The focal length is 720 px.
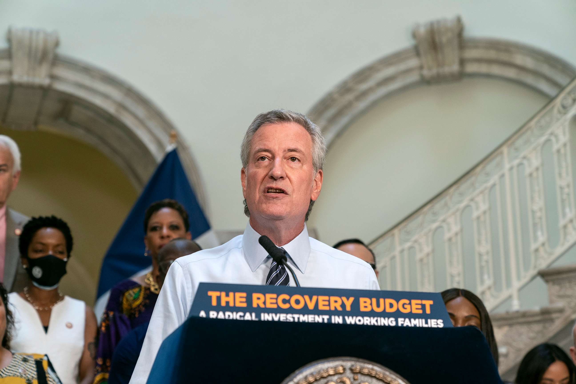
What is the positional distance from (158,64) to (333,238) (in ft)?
8.42

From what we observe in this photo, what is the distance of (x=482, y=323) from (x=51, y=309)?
2006 mm

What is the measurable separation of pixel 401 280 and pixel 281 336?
5809 millimetres

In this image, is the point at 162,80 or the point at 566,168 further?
the point at 162,80

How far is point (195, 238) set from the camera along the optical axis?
19.4ft

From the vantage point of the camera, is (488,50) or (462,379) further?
(488,50)

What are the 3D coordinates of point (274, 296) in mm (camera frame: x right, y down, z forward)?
(-23, 178, 1229)

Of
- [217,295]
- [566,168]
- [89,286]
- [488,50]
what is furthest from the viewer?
[89,286]

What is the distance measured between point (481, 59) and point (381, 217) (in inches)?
73.6

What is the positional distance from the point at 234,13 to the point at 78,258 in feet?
14.8

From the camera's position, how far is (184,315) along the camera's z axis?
1.56m

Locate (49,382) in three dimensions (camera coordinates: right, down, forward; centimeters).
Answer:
(-91, 73, 275)

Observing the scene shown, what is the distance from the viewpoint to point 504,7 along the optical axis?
7188mm

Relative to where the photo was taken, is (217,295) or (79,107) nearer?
(217,295)

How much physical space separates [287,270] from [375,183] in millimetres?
5991

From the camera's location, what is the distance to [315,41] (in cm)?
757

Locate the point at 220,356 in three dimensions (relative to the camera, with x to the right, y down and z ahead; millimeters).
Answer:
(-111, 269, 1182)

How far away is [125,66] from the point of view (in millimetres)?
7434

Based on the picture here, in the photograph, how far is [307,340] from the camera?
46.7 inches

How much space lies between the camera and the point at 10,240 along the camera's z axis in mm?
3783

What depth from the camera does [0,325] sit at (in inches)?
108

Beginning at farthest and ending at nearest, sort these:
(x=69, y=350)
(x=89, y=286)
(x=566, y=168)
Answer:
(x=89, y=286), (x=566, y=168), (x=69, y=350)

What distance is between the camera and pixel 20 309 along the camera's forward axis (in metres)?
3.36
